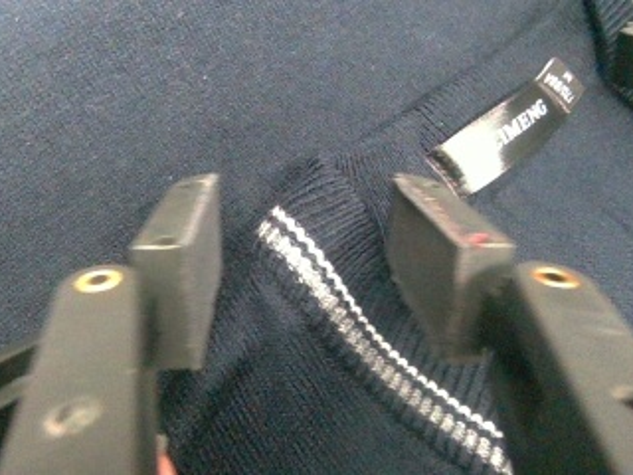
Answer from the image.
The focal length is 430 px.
Operator: What's the camera depth reading for the spot at (46,103)? Reply in plain English.
Robot: 9.1 centimeters, roughly.
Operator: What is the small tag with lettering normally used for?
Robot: Showing a garment's brand and size
Operator: Work out whether the spot at (86,311) or the spot at (299,450) is the more distant one. Reply in plain English.
Robot: The spot at (299,450) is deeper.
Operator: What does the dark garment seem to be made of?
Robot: Knitted fabric
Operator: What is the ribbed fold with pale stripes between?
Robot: It is between the two gripper fingers.
Operator: What is the distance between the camera and the white-striped ribbed collar @ (359,319)? Reply in plain English.
Robot: 9.6 centimeters or so.
